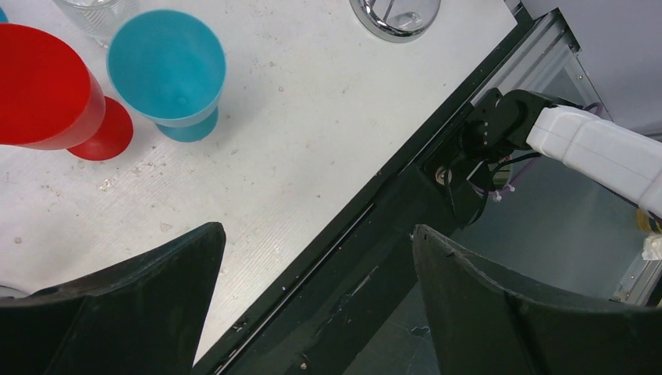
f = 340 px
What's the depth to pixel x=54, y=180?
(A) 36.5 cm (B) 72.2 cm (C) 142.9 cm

A

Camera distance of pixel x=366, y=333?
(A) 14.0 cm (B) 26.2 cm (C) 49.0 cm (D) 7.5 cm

C

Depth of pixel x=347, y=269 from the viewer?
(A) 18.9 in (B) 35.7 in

A

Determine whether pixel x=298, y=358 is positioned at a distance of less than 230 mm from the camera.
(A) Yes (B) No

B

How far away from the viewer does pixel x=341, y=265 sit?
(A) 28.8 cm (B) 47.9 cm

B

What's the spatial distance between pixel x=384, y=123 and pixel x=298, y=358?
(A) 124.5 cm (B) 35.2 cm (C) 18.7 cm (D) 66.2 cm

B

